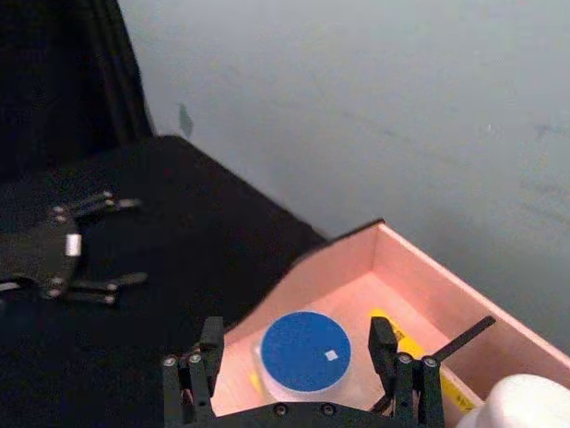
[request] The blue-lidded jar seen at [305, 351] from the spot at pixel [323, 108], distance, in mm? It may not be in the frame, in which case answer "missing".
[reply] 278 mm
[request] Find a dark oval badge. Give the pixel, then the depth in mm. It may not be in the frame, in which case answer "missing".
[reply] missing
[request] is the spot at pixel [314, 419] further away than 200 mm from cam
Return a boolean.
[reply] false
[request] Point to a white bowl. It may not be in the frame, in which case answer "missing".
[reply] missing
